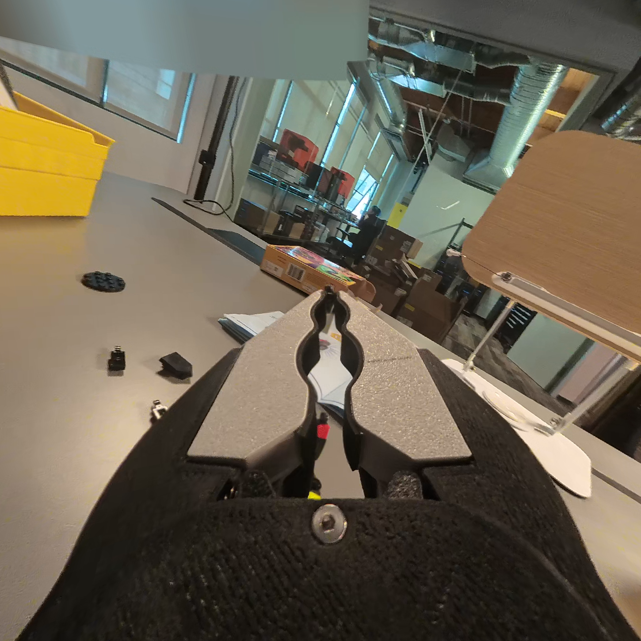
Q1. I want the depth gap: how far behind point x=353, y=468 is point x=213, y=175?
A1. ~301.7 cm

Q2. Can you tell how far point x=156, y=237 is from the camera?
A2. ~44.3 cm

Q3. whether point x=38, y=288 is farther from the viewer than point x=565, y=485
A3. no

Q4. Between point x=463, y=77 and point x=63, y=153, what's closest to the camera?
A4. point x=63, y=153

